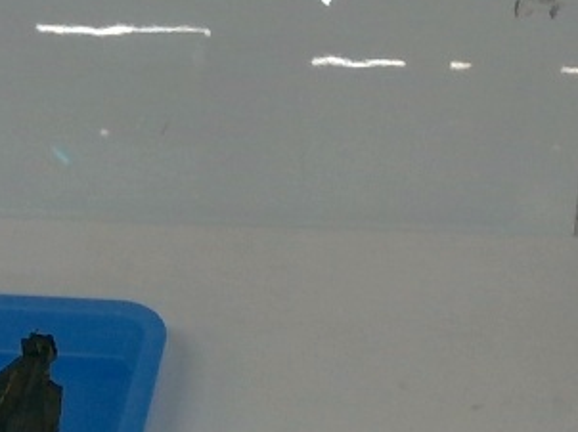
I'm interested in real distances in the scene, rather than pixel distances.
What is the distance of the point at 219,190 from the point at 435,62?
0.210m

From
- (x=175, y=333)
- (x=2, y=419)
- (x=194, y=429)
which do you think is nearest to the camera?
(x=2, y=419)

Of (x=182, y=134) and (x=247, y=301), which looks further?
(x=182, y=134)

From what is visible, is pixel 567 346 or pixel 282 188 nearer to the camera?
pixel 567 346

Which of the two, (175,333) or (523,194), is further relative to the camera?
(523,194)

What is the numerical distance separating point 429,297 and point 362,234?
95mm

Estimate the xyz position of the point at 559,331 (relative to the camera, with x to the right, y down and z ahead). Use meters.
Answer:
(0.191, 0.082, 0.542)

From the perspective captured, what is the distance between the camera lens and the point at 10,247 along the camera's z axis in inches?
23.87

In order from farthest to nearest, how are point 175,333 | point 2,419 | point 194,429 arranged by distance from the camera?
point 175,333 > point 194,429 > point 2,419

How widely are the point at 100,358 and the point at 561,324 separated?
0.321 metres

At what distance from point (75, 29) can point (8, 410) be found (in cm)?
58.5

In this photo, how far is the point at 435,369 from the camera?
0.505 meters

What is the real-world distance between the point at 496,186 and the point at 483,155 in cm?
2.9

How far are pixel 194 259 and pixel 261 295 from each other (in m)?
0.069

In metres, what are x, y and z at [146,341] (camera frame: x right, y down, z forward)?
(-0.086, 0.076, 0.468)

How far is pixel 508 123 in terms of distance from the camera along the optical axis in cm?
64.6

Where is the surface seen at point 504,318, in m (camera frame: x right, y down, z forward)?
(0.155, 0.074, 0.553)

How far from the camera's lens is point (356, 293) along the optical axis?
572 millimetres

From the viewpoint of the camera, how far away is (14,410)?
3.40 inches

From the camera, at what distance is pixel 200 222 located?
0.662m

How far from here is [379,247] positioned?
0.626 metres

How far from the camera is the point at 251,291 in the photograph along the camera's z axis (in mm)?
569

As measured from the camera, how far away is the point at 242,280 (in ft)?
1.905
